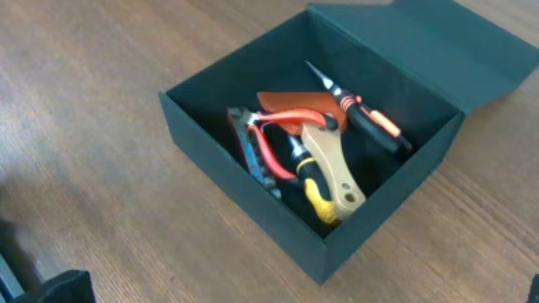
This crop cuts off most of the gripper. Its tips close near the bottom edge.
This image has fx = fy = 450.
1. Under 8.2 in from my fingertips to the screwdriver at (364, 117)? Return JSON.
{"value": false}
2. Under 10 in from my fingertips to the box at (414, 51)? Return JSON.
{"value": false}
